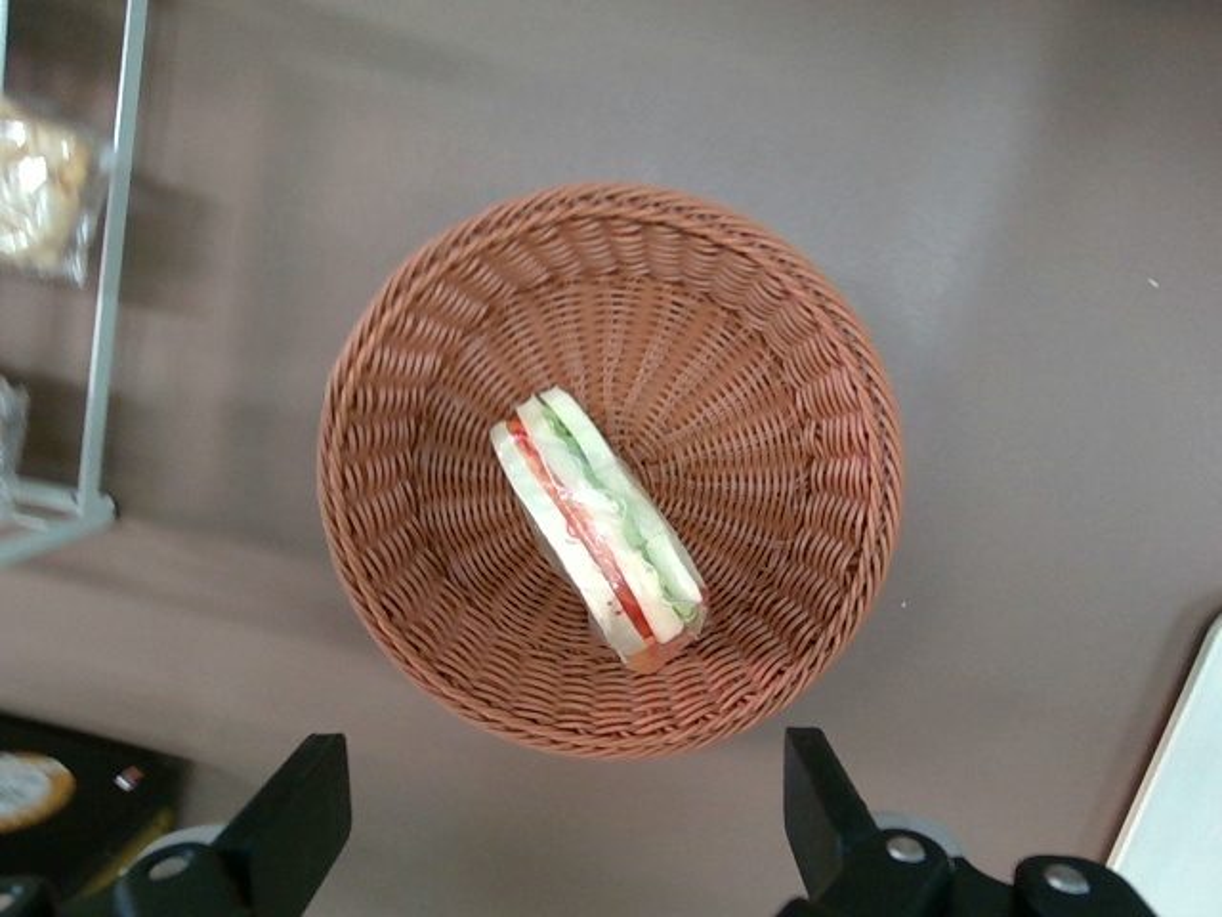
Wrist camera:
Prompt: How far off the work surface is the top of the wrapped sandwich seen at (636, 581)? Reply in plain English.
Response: The top of the wrapped sandwich seen at (636, 581) is 12.2 cm above the work surface.

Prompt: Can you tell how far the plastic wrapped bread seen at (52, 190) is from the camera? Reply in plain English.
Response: The z-distance from the camera to the plastic wrapped bread seen at (52, 190) is 31.7 cm.

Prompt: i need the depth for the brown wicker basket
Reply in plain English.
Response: The brown wicker basket is at a depth of 40.3 cm.

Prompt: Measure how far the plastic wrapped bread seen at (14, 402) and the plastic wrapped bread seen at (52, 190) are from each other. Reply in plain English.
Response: The distance separating the plastic wrapped bread seen at (14, 402) and the plastic wrapped bread seen at (52, 190) is roughly 12.0 cm.

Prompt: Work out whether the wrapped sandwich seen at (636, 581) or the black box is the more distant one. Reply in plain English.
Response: Of the wrapped sandwich seen at (636, 581) and the black box, the one with the larger depth is the black box.

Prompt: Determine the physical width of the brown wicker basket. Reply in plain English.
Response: The span of the brown wicker basket from edge to edge is 28.9 cm.

